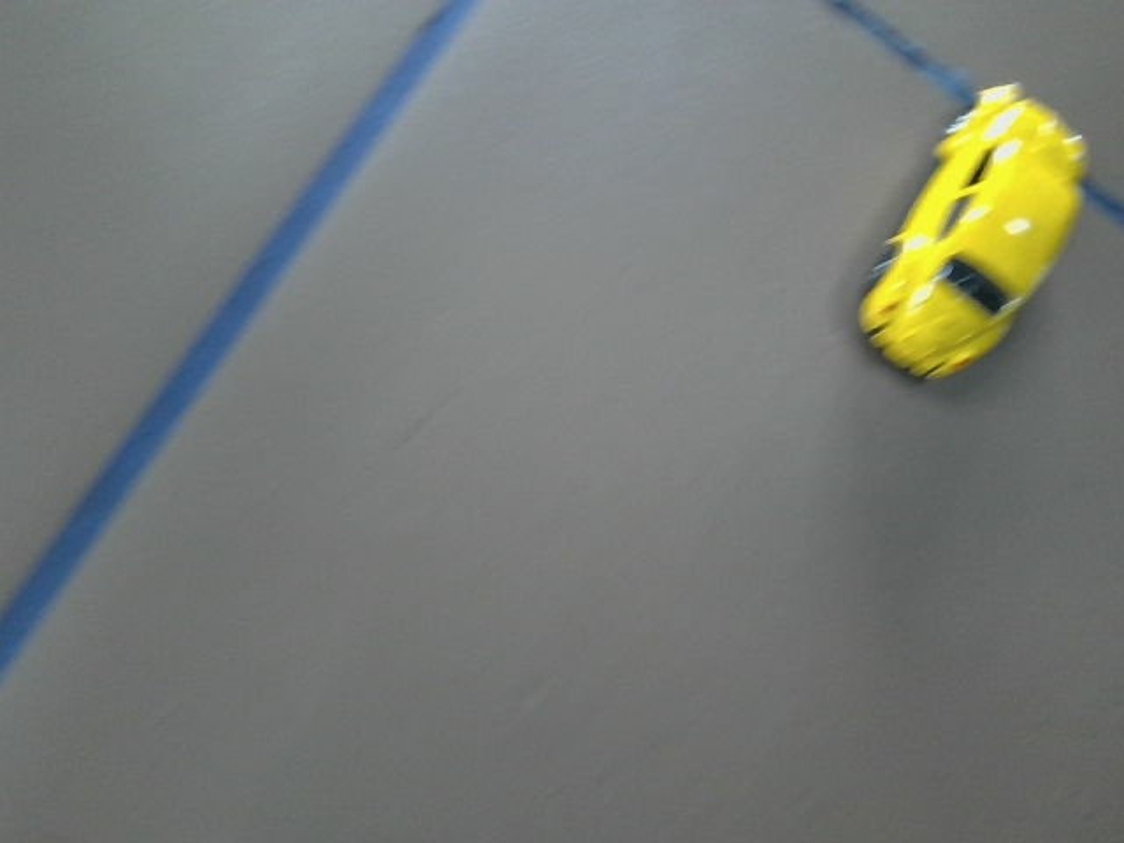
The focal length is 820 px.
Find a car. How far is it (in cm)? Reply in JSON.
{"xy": [980, 237], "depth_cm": 27.5}
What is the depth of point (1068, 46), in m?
0.329
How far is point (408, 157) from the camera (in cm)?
27.3
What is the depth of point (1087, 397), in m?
0.306
